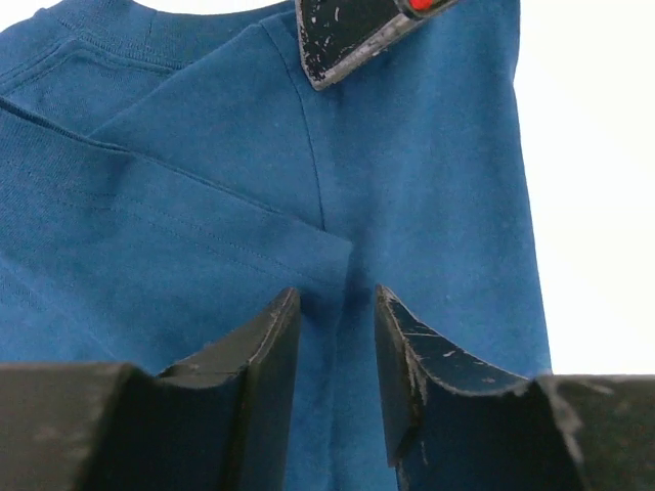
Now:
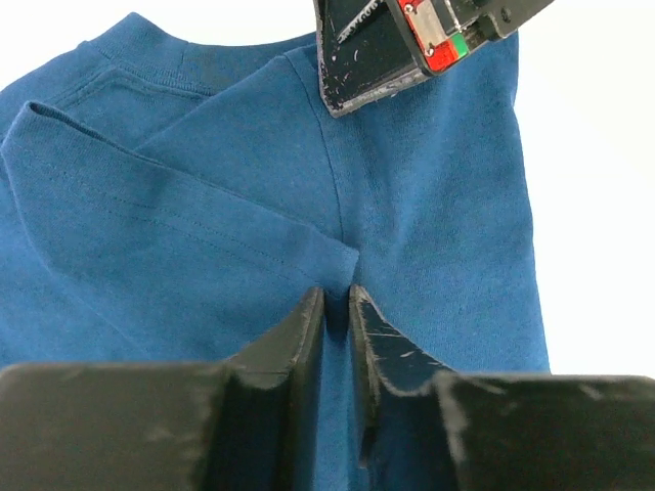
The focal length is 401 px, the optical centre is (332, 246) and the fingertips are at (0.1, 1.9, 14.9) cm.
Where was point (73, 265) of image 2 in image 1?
[27, 257]
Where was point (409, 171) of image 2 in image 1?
[396, 150]
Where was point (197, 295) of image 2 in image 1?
[166, 288]
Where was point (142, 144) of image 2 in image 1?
[106, 124]
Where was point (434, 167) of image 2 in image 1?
[423, 145]
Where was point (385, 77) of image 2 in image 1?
[368, 36]
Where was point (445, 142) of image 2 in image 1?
[436, 116]
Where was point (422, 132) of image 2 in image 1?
[410, 104]
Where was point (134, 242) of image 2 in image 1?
[94, 233]
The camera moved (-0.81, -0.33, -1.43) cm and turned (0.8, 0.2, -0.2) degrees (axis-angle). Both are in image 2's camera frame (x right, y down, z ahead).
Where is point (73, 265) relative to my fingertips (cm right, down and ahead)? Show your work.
In image 1: (27, 257)
Lens distortion: small
With the camera's turn undone = (27, 257) rotated by (-0.8, -0.2, 0.2) degrees = (25, 262)
Disparity in x = 25 - 73 = -48 px
Pixels from centre = 25 - 332 = -307 px
Depth = (focal length * move right - pixels from centre * move ahead) / disparity = (401 * (-0.81) - (-307) * (-1.43)) / (-48) = (-324.81 - 439.01) / (-48) = -763.82 / (-48) = 15.9 cm
Right of the camera = (x - centre x) * depth / focal length = (73 - 332) * 15.9 / 401 = -10.3 cm
Down from the camera = (y - centre y) * depth / focal length = (265 - 246) * 15.9 / 401 = 0.8 cm
Offset = (right, down, depth) - fingertips = (-10.3, 0.8, 15.9) - (0.1, 1.9, 14.9) = (-10.4, -1.1, 1.0) cm
Would the fingertips close on that exact spot? no
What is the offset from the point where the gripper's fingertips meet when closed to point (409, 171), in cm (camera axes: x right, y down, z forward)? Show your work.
In image 1: (396, 150)
Lens distortion: small
With the camera's turn undone = (396, 150) rotated by (-0.8, -0.2, 0.2) degrees = (395, 156)
Disparity in y = 156 - 171 = -15 px
Pixels from centre = 156 - 246 = -90 px
Depth = (focal length * move down - pixels from centre * move ahead) / disparity = (401 * (-0.33) - (-90) * (-1.43)) / (-15) = (-132.33 - 128.7) / (-15) = -261.03 / (-15) = 17.4 cm
Right of the camera = (x - centre x) * depth / focal length = (409 - 332) * 17.4 / 401 = 3.3 cm
Down from the camera = (y - centre y) * depth / focal length = (171 - 246) * 17.4 / 401 = -3.3 cm
Offset = (right, down, depth) - fingertips = (3.3, -3.3, 17.4) - (0.1, 1.9, 14.9) = (3.2, -5.2, 2.5) cm
Would the fingertips close on that exact spot? no
